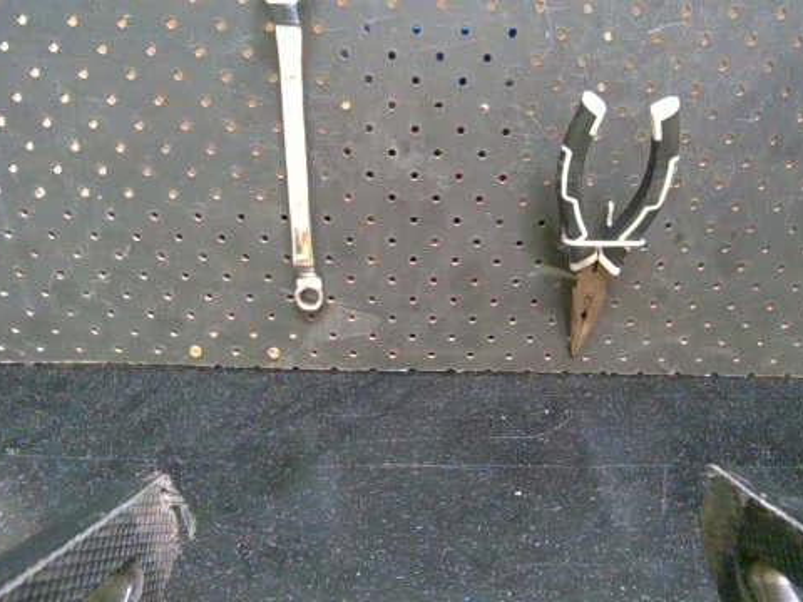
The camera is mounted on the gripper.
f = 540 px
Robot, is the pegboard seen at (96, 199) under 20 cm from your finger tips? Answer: No
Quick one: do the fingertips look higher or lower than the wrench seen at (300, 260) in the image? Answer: In the image, the fingertips appear lower than the wrench seen at (300, 260).
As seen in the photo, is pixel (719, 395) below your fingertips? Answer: No.
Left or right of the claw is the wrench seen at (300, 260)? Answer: Confirmed: left.
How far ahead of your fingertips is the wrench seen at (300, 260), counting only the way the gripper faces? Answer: About 0.235 m.
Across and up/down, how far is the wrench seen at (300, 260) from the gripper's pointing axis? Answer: Move 0.092 m left and 0.052 m down.
